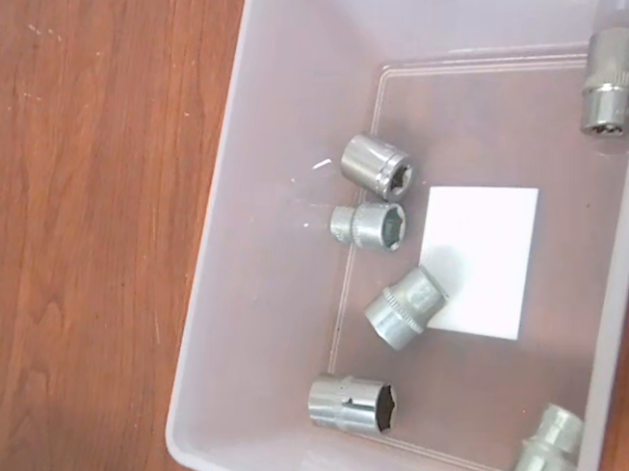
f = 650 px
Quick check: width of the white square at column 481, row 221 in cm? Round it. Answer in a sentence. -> It measures about 3 centimetres.
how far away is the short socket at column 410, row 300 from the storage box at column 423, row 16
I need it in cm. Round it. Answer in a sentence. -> They're about 8 centimetres apart.
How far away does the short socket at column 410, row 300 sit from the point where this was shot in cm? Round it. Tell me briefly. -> 21 centimetres or so.
